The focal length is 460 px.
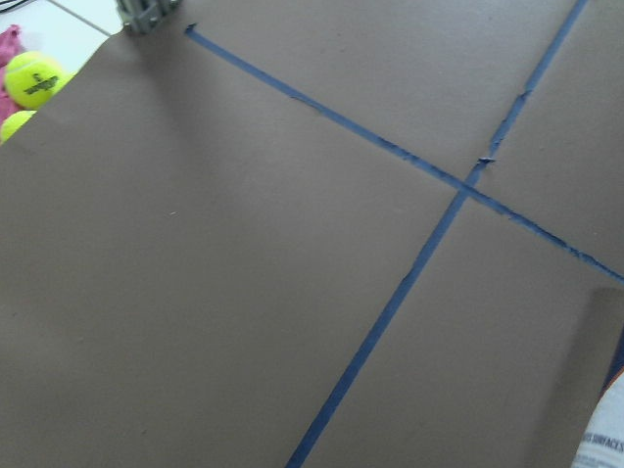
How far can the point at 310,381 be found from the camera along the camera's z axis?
1.195 ft

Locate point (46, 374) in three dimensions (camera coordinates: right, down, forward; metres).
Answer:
(-0.214, 0.113, 0.366)

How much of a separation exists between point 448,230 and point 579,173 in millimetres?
143

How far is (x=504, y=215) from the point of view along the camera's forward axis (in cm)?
41.6

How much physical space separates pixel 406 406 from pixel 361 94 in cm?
29.9

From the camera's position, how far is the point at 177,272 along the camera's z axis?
397 mm

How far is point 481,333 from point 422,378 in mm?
63

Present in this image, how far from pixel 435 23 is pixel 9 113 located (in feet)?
1.664

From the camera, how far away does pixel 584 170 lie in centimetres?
43.2

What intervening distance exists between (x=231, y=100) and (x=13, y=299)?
10.59 inches

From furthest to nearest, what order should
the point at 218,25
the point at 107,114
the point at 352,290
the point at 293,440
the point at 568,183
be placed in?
the point at 218,25 > the point at 107,114 > the point at 568,183 > the point at 352,290 > the point at 293,440

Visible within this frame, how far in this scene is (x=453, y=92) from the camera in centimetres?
46.6

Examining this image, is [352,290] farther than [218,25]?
No

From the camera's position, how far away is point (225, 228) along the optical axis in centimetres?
41.2

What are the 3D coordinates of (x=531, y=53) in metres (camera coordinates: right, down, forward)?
(0.233, -0.192, 0.484)

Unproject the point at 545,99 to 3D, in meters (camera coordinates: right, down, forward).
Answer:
(0.237, -0.137, 0.462)

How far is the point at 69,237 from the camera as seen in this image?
409 millimetres

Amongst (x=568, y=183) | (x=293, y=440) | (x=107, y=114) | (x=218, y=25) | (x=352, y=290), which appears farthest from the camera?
(x=218, y=25)

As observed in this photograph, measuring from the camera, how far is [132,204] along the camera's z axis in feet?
1.379

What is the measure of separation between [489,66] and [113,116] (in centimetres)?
38.9

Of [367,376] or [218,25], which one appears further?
[218,25]

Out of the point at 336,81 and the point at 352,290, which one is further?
the point at 336,81

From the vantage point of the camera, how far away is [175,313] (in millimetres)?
384
